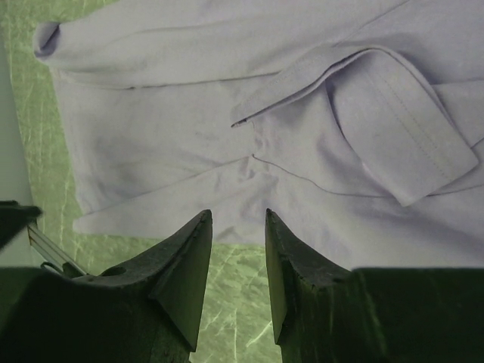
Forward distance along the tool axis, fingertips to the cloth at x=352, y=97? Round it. Approx. 8 cm.
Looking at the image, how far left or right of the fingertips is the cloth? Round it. Should be 7 cm right.
